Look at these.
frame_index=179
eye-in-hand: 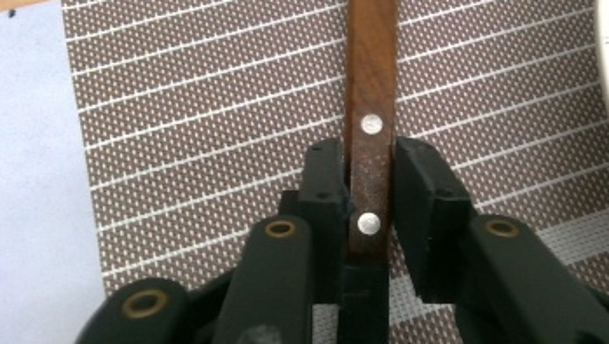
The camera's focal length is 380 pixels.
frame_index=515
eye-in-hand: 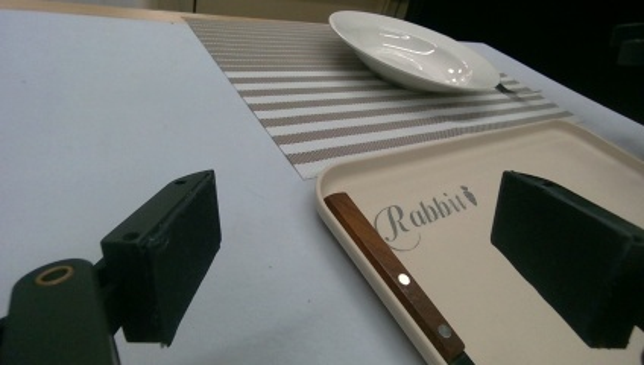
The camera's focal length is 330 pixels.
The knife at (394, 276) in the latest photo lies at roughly 15.7 centimetres from the camera.
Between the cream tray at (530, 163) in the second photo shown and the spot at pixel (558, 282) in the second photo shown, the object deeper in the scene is the cream tray at (530, 163) in the second photo shown.
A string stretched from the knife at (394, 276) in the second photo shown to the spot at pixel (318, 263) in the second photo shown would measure 3.8 centimetres.
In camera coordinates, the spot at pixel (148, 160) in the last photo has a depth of 19.5 centimetres.
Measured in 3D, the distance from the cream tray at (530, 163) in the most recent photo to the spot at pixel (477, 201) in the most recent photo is 11.2 centimetres.
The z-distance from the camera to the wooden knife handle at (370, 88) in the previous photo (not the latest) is 9.6 centimetres.
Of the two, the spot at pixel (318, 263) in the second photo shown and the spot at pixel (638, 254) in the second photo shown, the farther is the spot at pixel (318, 263) in the second photo shown.
